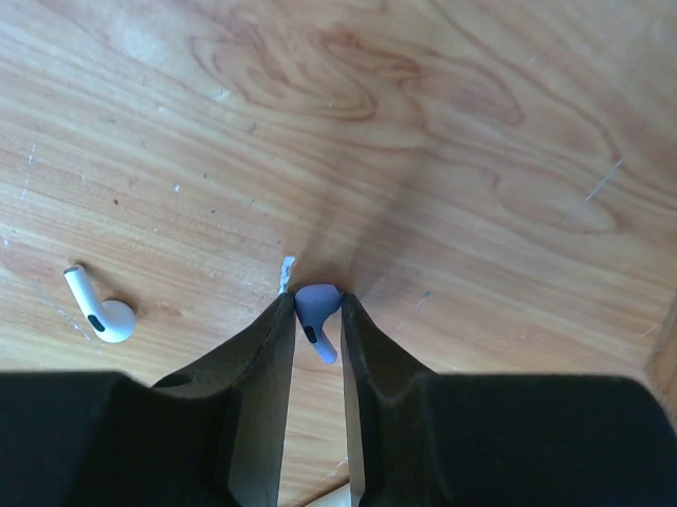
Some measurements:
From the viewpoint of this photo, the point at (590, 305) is 5.9 inches away.
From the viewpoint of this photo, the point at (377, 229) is 5.1 inches away.
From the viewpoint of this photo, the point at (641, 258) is 5.3 inches away.
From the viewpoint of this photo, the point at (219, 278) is 5.7 inches away.
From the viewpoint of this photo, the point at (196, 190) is 4.7 inches away.
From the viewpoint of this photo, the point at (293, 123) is 4.2 inches away.
